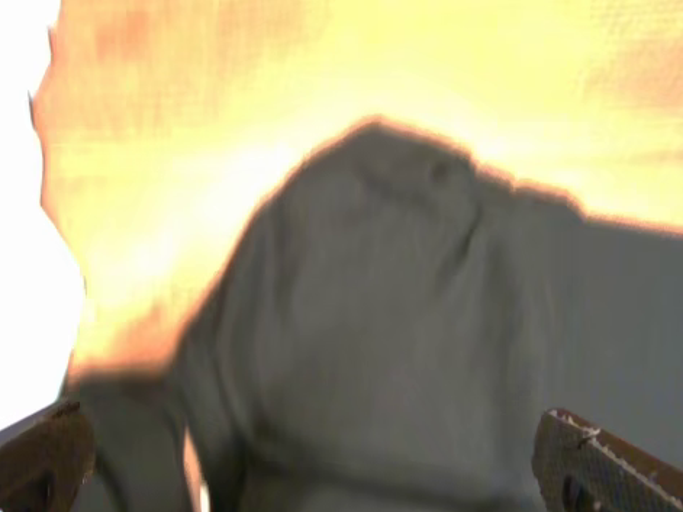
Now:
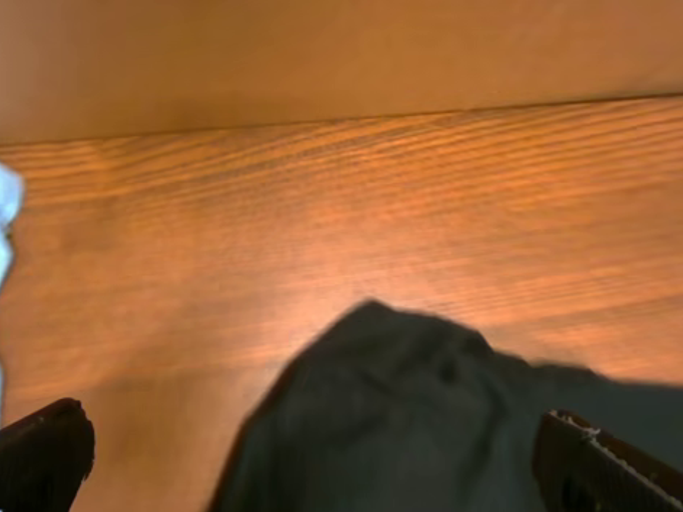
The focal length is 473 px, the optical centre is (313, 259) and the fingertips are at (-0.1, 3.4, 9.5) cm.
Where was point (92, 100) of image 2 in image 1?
out of view
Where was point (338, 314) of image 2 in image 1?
[344, 129]
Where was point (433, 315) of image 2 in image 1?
[434, 141]
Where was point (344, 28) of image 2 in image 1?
out of view
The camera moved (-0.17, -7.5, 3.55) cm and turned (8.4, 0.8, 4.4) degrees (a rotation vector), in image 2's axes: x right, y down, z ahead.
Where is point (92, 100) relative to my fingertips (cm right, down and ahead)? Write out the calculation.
In image 1: out of view, so can't triangulate
Depth ≈ 28.0 cm
Right of the camera ≈ -13.3 cm
Down from the camera ≈ -9.5 cm
Offset = (right, down, depth) - fingertips = (-13.3, -9.5, 28.0) - (-0.1, 3.4, 9.5) = (-13.2, -12.9, 18.5) cm
Would closing now pinch that exact spot? no
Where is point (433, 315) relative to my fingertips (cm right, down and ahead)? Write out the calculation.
In image 1: (434, 141)
Lens distortion: small
Corrected for the turn = (434, 141) rotated by (-8.4, -0.8, -4.4) degrees = (417, 204)
Parallax in y = 204 - 315 = -111 px
Pixels from centre = 204 - 259 = -55 px
Depth = (focal length × move down - pixels from centre × move ahead) / parallax = (473 × (-7.5) - (-55) × 3.55) / (-111) = (-3547.5 - (-195.25)) / (-111) = -3352.25 / (-111) = 30.2 cm
Right of the camera = (x - centre x) × depth / focal length = (433 - 313) × 30.2 / 473 = 7.7 cm
Down from the camera = (y - centre y) × depth / focal length = (315 - 259) × 30.2 / 473 = 3.6 cm
Offset = (right, down, depth) - fingertips = (7.7, 3.6, 30.2) - (-0.1, 3.4, 9.5) = (7.8, 0.2, 20.7) cm
Would closing now pinch that exact spot? no
